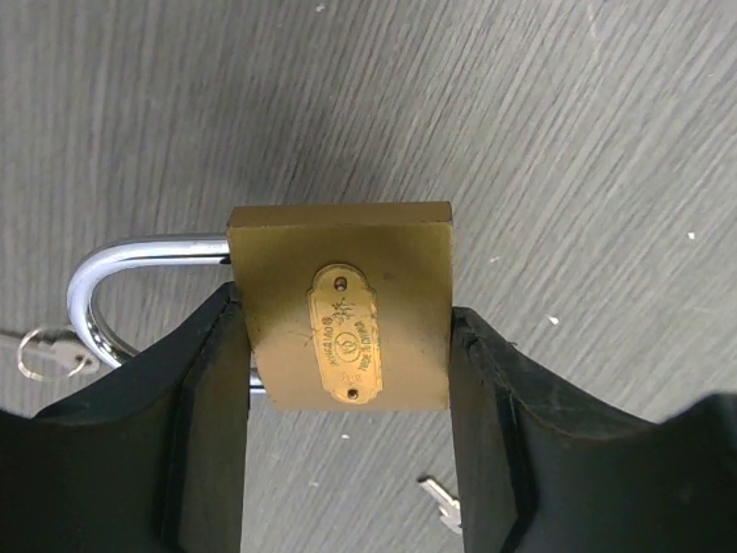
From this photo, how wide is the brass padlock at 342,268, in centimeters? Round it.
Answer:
5cm
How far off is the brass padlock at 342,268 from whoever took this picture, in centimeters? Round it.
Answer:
12cm
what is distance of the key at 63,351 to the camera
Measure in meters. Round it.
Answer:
0.20m
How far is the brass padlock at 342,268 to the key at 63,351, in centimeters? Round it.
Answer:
14cm
